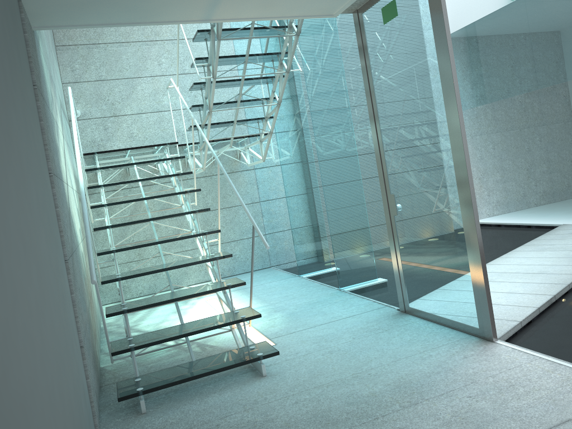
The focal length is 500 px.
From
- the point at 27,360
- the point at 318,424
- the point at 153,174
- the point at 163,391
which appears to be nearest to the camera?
the point at 27,360

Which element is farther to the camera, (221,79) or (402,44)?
(221,79)

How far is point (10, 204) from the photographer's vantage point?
117 centimetres

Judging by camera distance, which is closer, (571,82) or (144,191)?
(144,191)

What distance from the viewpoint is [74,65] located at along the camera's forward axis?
5331 millimetres

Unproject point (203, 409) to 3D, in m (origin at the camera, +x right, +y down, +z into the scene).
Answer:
(-0.39, 1.00, 2.34)

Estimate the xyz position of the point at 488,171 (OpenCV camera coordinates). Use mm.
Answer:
(2968, -375, 7256)

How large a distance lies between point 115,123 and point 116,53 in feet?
2.57

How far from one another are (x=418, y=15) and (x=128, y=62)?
3.79 metres

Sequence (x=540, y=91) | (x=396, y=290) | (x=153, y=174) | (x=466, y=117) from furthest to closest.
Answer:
1. (x=540, y=91)
2. (x=466, y=117)
3. (x=153, y=174)
4. (x=396, y=290)

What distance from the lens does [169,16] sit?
2727 mm

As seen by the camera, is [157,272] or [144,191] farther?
[144,191]

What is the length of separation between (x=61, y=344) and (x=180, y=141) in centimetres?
425

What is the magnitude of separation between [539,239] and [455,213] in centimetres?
289

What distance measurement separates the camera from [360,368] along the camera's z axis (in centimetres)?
251

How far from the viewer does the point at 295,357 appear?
2.83 metres

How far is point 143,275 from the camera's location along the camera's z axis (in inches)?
122

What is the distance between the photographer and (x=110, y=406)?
2559 mm

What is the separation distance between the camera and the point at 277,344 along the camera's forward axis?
311 centimetres

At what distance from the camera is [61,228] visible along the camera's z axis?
2263 millimetres

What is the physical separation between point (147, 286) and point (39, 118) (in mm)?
3574

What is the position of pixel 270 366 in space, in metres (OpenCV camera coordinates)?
(-0.09, 0.94, 2.75)

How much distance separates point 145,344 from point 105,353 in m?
1.11
